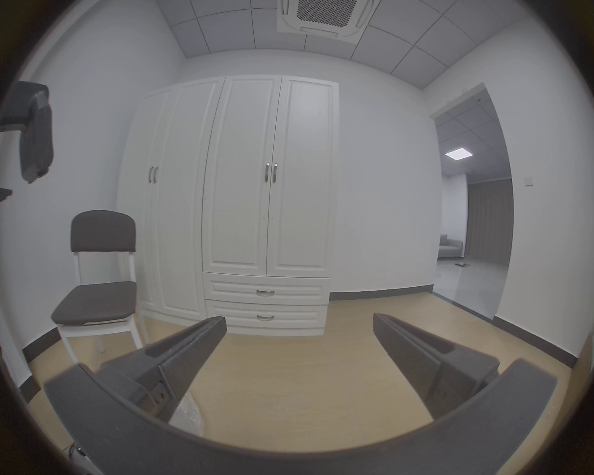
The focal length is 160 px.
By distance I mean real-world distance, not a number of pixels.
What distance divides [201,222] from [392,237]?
1749 mm

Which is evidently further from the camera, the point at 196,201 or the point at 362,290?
the point at 362,290

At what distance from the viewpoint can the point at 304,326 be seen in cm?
99.3

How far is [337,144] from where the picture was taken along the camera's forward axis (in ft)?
2.923

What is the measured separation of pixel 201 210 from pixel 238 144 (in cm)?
44.6

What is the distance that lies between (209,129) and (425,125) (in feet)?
8.248

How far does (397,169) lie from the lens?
1.504m

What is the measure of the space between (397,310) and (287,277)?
47.91 inches

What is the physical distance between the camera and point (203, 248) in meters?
0.883

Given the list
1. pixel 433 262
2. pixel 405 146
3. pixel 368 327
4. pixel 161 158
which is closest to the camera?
pixel 161 158

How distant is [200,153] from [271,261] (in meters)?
0.797

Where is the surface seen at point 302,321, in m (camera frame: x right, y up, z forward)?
(0.035, -0.547, 0.987)

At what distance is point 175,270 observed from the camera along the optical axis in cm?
87.7

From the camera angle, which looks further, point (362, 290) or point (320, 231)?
point (362, 290)

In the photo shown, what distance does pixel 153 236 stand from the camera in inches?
32.98

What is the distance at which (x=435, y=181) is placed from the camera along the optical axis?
5.191 ft

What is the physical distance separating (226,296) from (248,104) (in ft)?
4.014

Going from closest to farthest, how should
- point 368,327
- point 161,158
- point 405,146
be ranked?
point 161,158 < point 368,327 < point 405,146

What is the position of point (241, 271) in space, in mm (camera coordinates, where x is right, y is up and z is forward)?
(-332, -201, 920)

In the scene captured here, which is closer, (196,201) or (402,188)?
(196,201)

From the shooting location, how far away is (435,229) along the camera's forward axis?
1646 millimetres

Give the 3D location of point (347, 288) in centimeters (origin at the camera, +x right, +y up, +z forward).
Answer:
(53.1, -52.3, 159.5)

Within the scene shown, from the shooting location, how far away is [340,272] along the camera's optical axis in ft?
5.146
